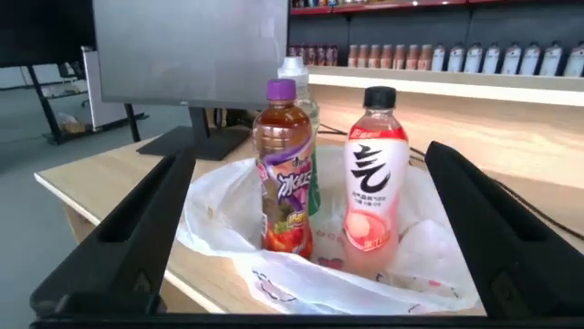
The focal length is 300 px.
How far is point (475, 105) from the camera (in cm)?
53.1
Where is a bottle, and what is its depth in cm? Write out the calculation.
Location: (283, 127)
Edges: (257, 169), (311, 169)
Apparent size = 311 − 257 = 54 px
Real size ≈ 5.5 cm
Distance from the camera = focal length × real size ÷ apparent size = 300 × 5.5 ÷ 54 = 30.6 cm
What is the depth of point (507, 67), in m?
1.50
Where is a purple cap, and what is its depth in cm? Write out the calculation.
Location: (280, 86)
Edges: (266, 89), (295, 89)
Apparent size = 295 − 266 = 29 px
Real size ≈ 2.7 cm
Distance from the camera = focal length × real size ÷ apparent size = 300 × 2.7 ÷ 29 = 27.9 cm
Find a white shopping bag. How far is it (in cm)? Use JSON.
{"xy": [424, 284], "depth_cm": 29.8}
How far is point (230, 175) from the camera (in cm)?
40.9
